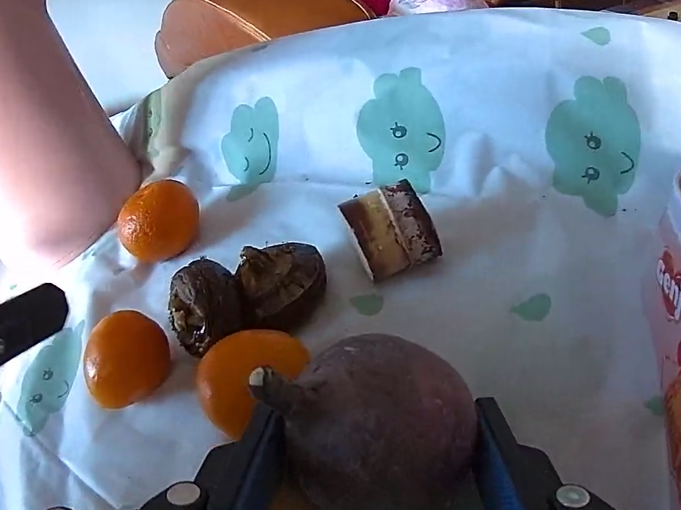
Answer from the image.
Pushing the purple fruit at (384, 433) to the layered cake cylinder at (390, 230) moves it, in depth from the camera, farther
Vertical direction in the photo, the layered cake cylinder at (390, 230) to the purple fruit at (384, 433): down.
